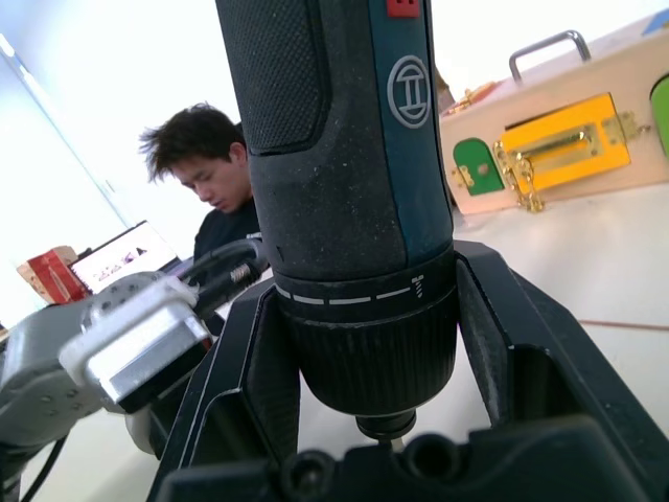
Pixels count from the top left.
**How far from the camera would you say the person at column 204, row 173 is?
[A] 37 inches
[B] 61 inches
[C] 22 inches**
A

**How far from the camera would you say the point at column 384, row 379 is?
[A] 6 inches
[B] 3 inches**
B

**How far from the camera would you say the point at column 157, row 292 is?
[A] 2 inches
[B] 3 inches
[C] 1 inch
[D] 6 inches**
D

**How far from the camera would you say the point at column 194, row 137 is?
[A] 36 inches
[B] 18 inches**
A

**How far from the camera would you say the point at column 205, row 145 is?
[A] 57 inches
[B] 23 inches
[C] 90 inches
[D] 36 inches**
D

